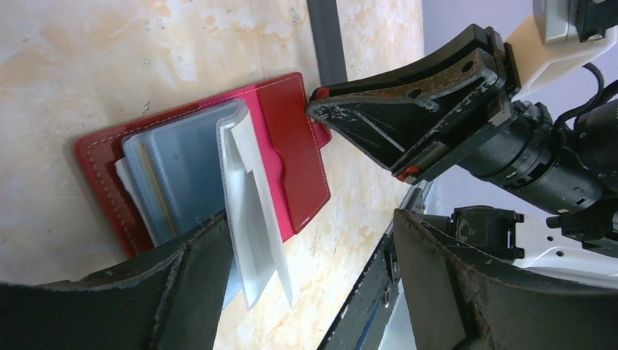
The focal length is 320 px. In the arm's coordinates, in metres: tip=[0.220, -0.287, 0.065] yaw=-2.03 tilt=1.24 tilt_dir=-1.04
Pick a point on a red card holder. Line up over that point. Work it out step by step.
Red card holder: pixel (292, 138)
Where the gripper would land: (230, 211)
Error right in the picture ≈ 0.046 m
Error up in the picture ≈ 0.047 m
Picture right, in the arm's axes = (cos(yaw), sin(yaw)) = (cos(-2.03), sin(-2.03)) = (-0.443, -0.896)
Picture up, in the arm's axes = (-sin(yaw), cos(yaw)) = (0.896, -0.443)
Move = error right · picture right + error up · picture up = 0.046 · (-0.443, -0.896) + 0.047 · (0.896, -0.443) = (0.022, -0.062) m
Goal = tip + move = (0.220, -0.287) + (0.022, -0.062) = (0.242, -0.349) m
Distance to move = √(0.022² + (-0.062)²) = 0.066 m
Already lined up (within 0.02 m)? 0.066 ≥ 0.02, so no
